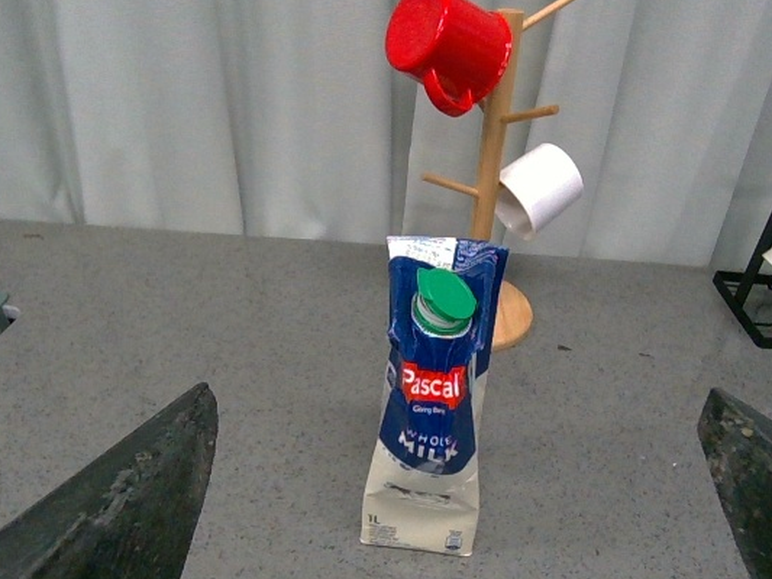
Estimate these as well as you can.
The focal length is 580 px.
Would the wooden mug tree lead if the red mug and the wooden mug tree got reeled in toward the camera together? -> no
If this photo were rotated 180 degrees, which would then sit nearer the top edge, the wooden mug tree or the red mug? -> the wooden mug tree
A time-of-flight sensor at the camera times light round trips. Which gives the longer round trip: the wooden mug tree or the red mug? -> the wooden mug tree
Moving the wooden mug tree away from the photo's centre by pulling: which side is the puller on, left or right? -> right
